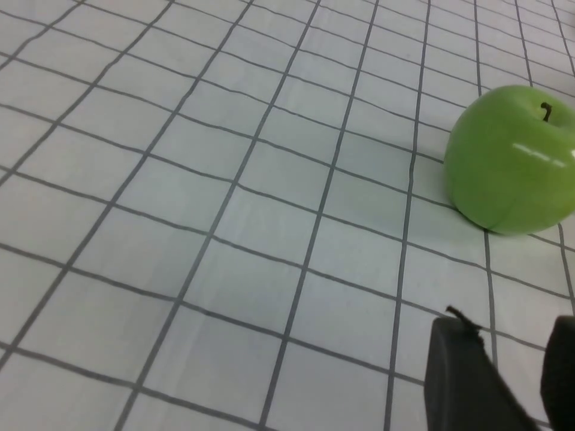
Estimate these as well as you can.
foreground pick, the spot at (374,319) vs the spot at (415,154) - The spot at (374,319)
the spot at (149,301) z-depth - 230 millimeters
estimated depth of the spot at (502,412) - 83 millimeters
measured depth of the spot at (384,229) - 294 millimeters
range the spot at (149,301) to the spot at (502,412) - 173 millimeters
